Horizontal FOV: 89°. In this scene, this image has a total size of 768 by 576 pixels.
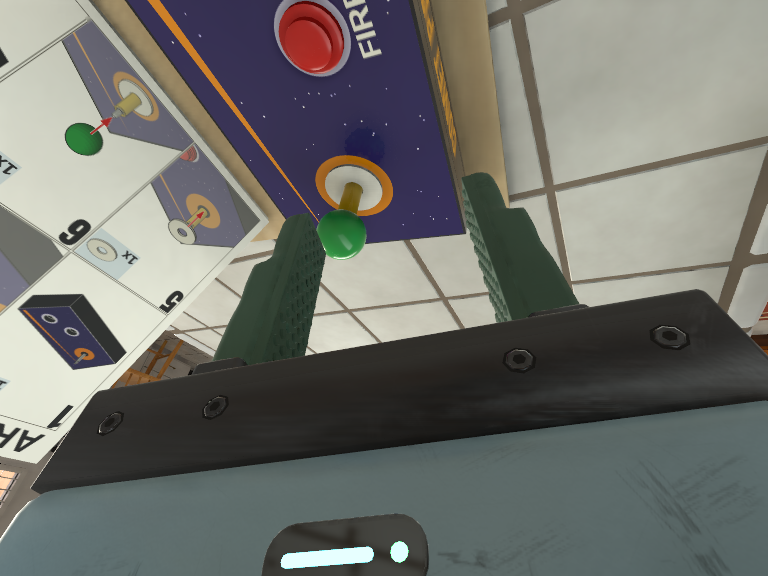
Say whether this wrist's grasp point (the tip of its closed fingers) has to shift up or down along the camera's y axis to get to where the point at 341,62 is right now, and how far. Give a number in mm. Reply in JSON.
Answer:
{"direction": "up", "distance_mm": 100}

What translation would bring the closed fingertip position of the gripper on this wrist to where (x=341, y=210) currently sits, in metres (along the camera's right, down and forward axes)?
(-0.031, -0.026, 0.117)

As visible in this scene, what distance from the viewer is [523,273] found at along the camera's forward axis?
91 mm

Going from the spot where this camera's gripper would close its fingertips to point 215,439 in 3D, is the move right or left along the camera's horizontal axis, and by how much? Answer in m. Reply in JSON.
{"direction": "left", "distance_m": 0.028}

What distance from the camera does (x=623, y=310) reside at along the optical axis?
6.1 centimetres

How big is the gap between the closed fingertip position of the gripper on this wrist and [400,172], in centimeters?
14.2

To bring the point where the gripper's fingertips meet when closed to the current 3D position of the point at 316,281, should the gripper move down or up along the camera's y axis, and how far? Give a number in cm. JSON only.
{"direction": "down", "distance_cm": 2.4}

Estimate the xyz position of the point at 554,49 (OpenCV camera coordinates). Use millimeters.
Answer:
(112, -157, 259)

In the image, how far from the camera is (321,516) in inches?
1.89

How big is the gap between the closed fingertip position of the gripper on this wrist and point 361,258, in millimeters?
336

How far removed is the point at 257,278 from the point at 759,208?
429mm

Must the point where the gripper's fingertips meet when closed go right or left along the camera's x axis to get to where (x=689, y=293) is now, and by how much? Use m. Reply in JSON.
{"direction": "right", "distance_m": 0.045}

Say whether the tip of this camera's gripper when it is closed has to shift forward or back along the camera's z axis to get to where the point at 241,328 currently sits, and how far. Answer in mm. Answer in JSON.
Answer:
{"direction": "back", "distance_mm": 48}

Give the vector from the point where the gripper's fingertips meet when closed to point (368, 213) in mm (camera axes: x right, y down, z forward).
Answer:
(-15, -34, 171)

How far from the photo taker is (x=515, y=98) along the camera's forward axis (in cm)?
29.0

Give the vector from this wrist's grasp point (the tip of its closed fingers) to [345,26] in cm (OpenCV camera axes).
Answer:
(-2.2, -11.0, 5.6)

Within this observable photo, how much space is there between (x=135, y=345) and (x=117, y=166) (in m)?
0.163

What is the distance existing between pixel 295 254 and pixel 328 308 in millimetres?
484

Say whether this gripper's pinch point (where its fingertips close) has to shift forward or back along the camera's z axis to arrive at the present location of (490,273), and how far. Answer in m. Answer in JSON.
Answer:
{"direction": "back", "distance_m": 0.045}

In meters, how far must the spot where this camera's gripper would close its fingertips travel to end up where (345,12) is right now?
0.126
